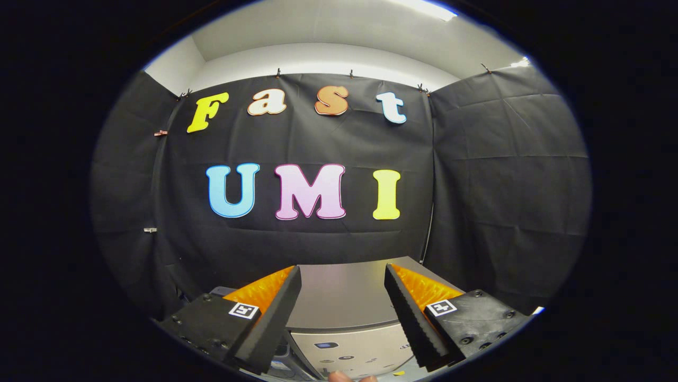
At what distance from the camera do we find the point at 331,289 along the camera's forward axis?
0.353 metres

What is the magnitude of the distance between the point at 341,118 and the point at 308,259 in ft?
2.921

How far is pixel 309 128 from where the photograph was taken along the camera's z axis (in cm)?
84.5

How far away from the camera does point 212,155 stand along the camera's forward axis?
0.739 metres

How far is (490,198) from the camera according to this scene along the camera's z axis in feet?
2.060

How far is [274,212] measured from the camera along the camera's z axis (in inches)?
31.99

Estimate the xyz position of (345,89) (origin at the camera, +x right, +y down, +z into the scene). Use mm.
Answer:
(11, -765, 873)

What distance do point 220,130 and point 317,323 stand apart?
3.615 ft

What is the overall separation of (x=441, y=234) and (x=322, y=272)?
78.8cm

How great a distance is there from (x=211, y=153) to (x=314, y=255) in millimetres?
874

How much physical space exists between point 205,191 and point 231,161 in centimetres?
24.7

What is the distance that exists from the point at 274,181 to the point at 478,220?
106.5 cm

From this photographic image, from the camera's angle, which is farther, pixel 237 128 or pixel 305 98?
pixel 305 98

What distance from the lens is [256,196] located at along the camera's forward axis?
794mm

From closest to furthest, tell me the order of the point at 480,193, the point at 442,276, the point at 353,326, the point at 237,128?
the point at 353,326 → the point at 480,193 → the point at 237,128 → the point at 442,276

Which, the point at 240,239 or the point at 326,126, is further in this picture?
the point at 326,126

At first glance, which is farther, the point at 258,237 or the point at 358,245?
the point at 358,245

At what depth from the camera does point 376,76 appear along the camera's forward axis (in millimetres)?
912

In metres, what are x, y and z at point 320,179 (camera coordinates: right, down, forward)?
(-0.116, -0.110, 0.858)

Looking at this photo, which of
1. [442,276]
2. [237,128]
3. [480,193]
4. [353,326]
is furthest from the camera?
[442,276]

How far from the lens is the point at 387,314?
0.790 ft

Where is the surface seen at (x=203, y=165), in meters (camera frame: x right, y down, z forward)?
(-0.796, -0.211, 0.726)

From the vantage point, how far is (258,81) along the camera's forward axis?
2.542 feet
